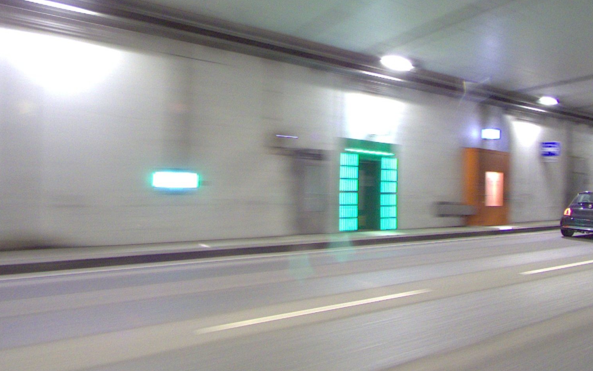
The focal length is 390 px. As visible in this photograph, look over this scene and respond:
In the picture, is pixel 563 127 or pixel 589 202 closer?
pixel 589 202

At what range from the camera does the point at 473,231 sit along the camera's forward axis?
12.5 metres

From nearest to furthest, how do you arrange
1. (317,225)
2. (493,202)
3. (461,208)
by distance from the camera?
(317,225) → (461,208) → (493,202)

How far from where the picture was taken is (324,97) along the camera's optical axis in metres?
10.8

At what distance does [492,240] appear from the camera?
1111 centimetres

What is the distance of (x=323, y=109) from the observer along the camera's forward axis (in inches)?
426

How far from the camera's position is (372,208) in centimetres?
1220

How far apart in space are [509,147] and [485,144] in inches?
62.2

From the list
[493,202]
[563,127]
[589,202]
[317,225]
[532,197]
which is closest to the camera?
[317,225]

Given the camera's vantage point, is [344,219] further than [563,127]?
No

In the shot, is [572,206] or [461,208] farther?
[461,208]

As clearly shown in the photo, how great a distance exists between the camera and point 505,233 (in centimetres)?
1290

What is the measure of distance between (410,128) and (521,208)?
23.6 ft

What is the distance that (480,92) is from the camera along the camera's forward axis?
14568 mm

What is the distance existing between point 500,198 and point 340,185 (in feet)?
24.3

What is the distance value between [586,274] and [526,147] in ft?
37.4

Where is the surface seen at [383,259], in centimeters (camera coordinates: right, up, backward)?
(172, -142, -787)

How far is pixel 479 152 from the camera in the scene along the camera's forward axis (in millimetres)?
14216

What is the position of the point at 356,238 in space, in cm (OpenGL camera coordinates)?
(149, -127, -989)

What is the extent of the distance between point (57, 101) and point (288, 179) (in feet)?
18.0

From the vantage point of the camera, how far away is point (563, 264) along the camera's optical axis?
26.2ft

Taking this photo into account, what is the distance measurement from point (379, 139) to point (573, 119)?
12584 millimetres

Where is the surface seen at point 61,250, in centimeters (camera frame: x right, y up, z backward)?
(-445, -118, -708)
